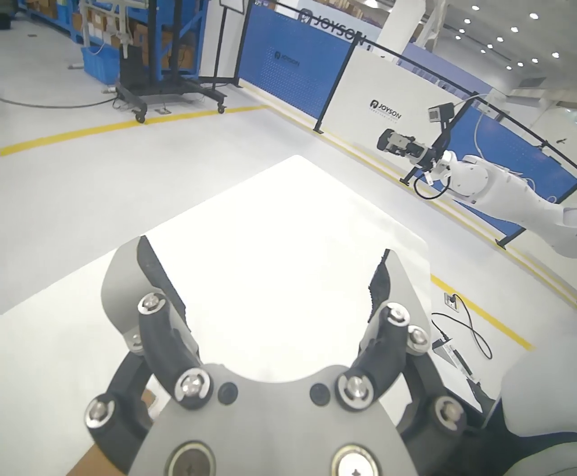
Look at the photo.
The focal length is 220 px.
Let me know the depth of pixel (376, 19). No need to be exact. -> Around 3.5 metres
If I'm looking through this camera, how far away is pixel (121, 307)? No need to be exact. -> Around 0.1 metres
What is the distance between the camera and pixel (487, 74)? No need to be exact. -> Around 3.8 metres
